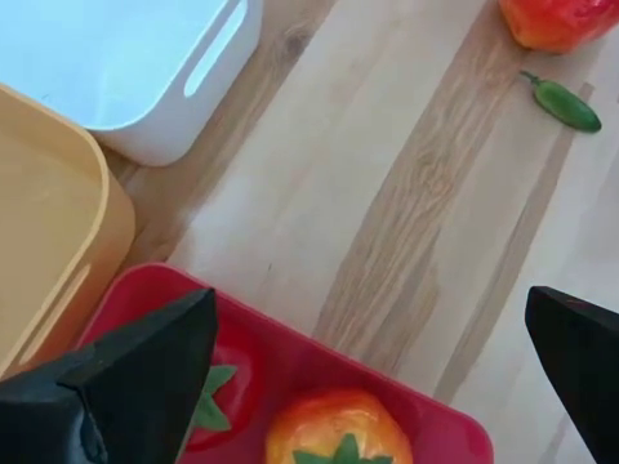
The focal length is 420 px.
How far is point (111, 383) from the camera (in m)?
0.07
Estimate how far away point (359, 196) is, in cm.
26.5
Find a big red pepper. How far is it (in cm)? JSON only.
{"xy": [552, 25], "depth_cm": 25.2}
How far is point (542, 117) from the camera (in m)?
0.29
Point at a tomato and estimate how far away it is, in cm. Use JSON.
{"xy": [334, 414], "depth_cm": 18.9}
